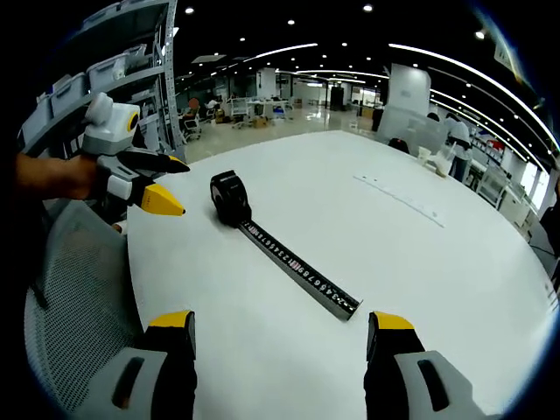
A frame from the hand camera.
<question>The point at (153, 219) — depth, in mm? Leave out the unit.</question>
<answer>340</answer>
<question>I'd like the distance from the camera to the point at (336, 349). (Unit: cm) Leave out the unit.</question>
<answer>16.8</answer>
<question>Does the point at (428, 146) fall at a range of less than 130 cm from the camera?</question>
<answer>yes</answer>
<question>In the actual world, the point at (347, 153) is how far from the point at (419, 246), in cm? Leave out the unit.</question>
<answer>49.7</answer>
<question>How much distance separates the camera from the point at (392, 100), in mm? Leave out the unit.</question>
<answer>3683</answer>
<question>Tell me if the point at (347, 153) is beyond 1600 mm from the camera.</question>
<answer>no</answer>
